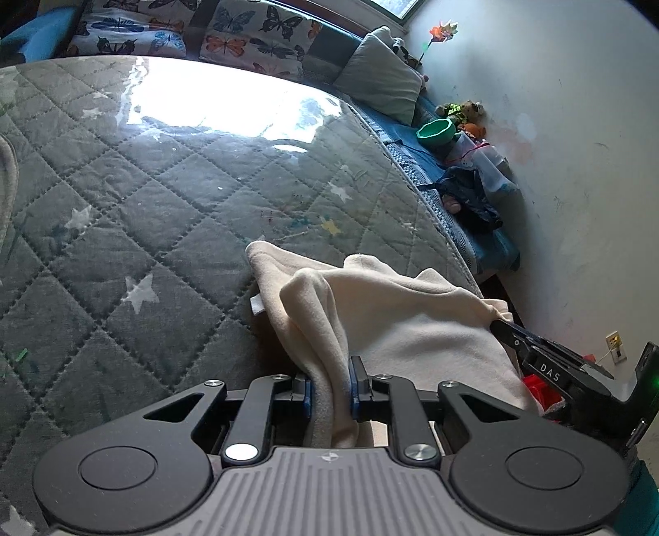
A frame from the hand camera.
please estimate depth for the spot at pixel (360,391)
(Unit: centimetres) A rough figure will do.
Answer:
11 centimetres.
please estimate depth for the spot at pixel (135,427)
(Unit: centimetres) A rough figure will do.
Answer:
6 centimetres.
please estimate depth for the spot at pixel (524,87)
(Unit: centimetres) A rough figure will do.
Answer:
136 centimetres.
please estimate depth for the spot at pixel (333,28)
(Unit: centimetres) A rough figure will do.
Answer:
133 centimetres.
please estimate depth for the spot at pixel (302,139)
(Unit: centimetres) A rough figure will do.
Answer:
33 centimetres.
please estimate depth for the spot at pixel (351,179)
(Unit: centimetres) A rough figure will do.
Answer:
33 centimetres.
